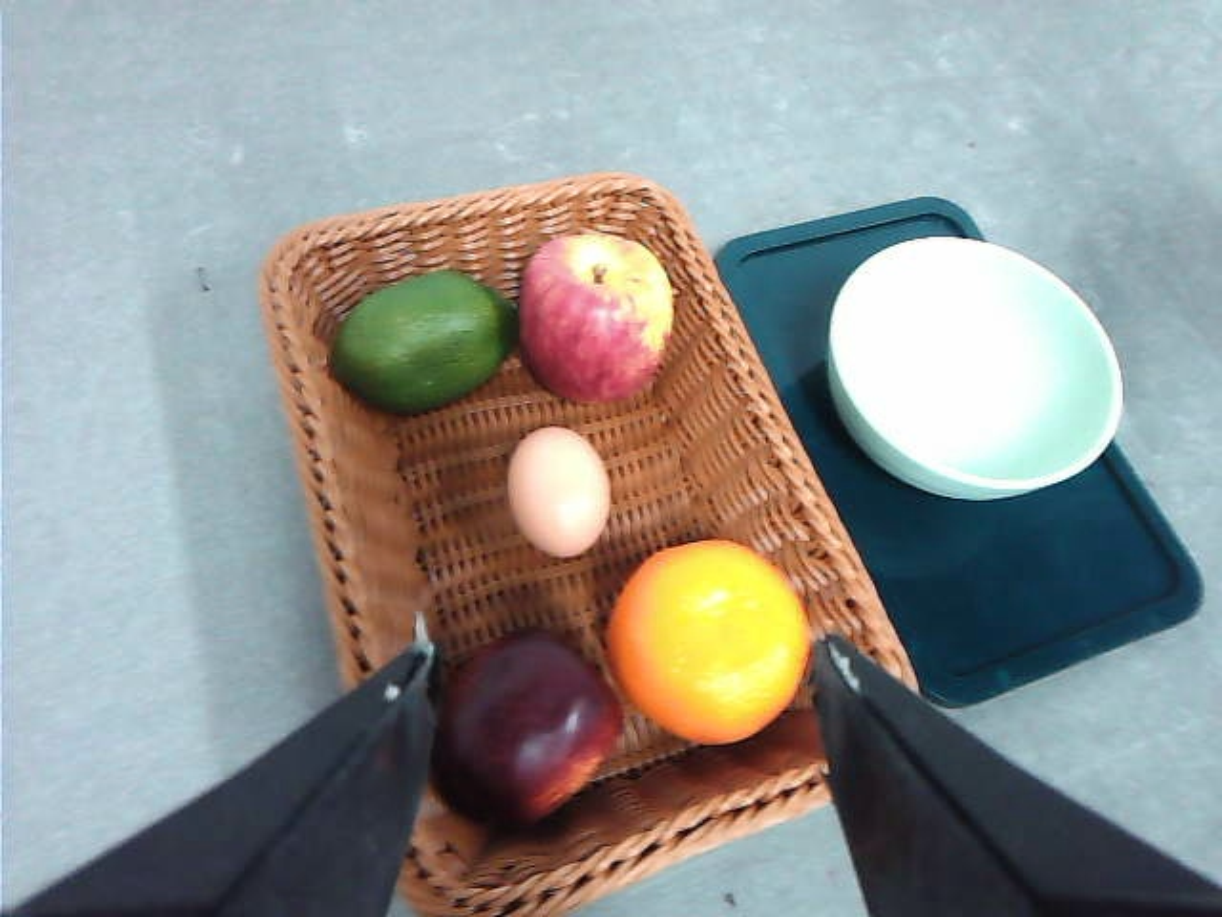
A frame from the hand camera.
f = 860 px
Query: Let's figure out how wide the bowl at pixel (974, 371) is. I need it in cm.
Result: The estimated width of the bowl at pixel (974, 371) is 14.2cm.
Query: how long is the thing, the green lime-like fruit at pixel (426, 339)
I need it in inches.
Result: The true length of the green lime-like fruit at pixel (426, 339), not its pixel size, is 3.3in.
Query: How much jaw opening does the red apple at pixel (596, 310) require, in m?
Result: A grasp on the red apple at pixel (596, 310) requires a jaw opening of about 0.067m.
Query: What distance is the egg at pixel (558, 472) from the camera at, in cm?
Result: The egg at pixel (558, 472) is at a depth of 36.6cm.
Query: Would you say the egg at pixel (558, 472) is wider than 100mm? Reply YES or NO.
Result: NO
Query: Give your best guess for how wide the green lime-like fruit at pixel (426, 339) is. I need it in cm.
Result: The green lime-like fruit at pixel (426, 339) measures 5.5cm across.
